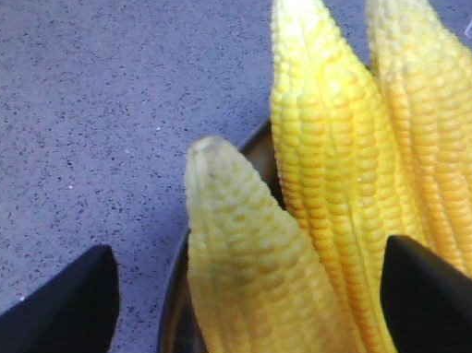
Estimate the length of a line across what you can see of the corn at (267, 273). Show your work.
True size ~ 4.1 cm
Edges: (192, 299), (318, 257)
Size in the image = sqrt((318 - 192)**2 + (299 - 257)**2) = 133 px
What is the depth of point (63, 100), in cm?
35.1
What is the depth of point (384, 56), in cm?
16.4
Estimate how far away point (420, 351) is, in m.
0.100
